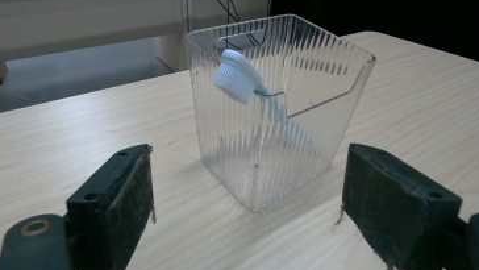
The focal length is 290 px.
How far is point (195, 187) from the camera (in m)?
0.24
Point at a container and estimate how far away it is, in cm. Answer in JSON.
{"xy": [270, 137], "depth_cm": 17.6}
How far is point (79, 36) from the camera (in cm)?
134.8
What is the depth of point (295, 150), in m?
0.20
